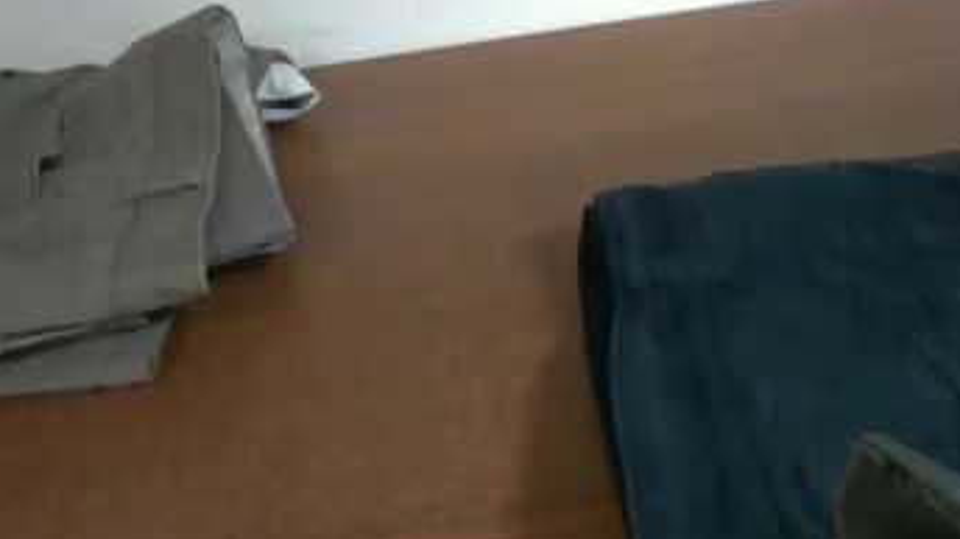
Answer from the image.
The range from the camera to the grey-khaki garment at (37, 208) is 17.0 inches.
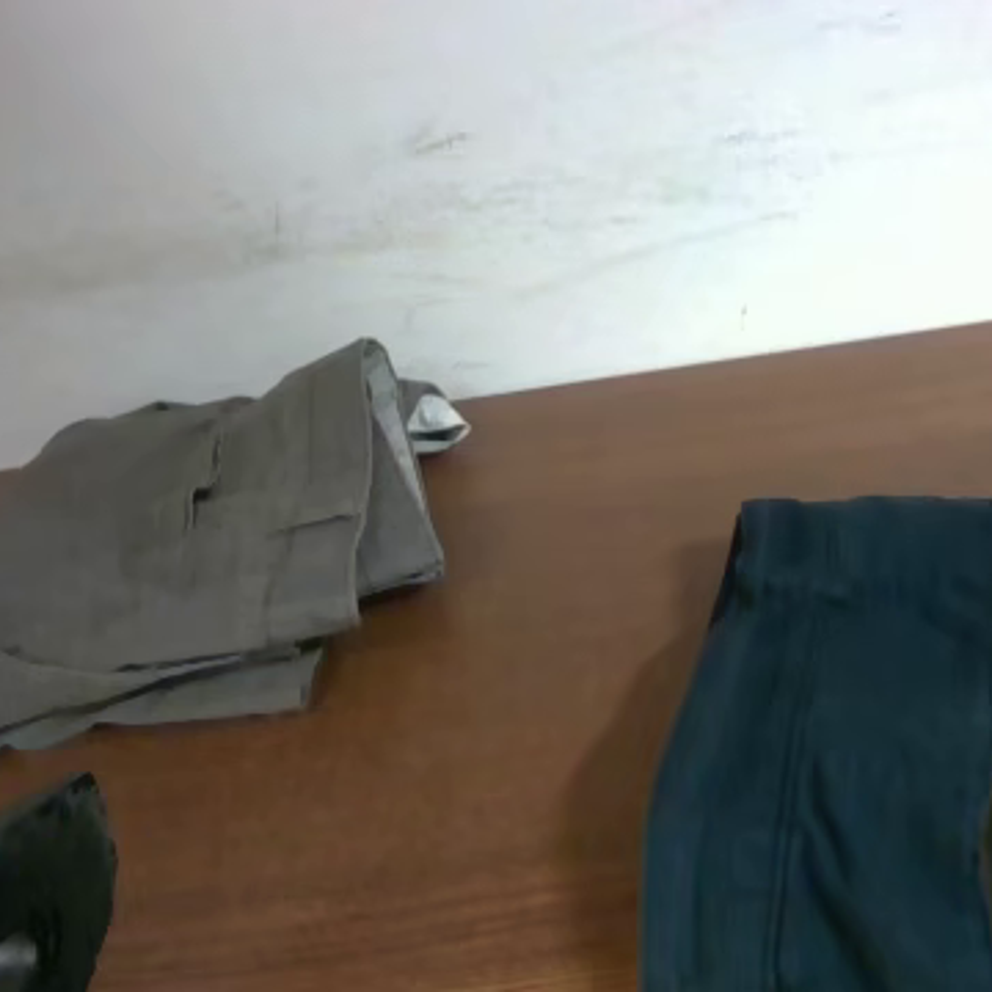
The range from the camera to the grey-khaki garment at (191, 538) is 16.9 inches.
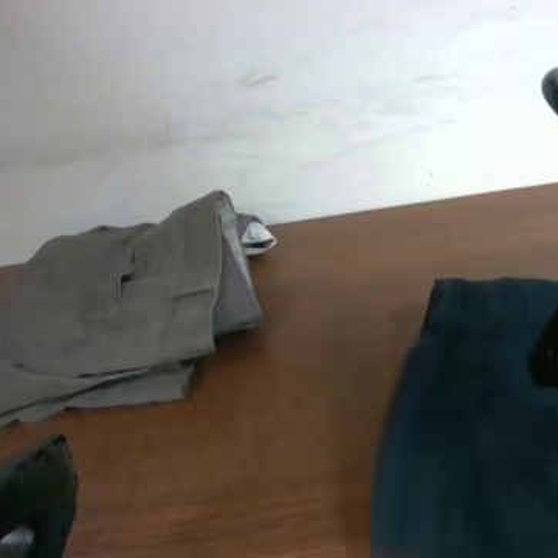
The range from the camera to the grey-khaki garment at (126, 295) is 17.3 inches.
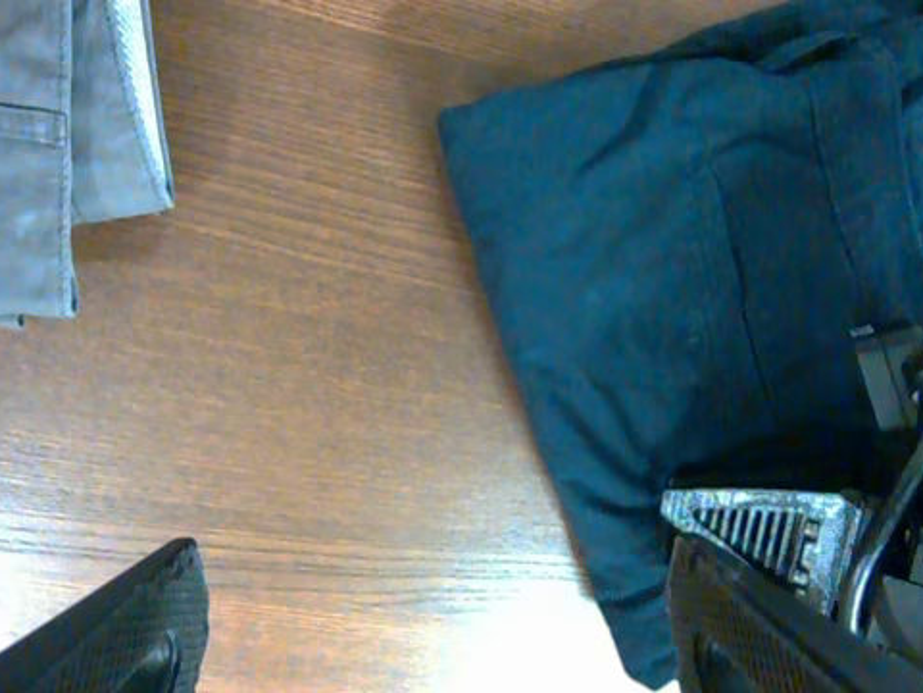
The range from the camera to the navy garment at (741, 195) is 12.1 inches.
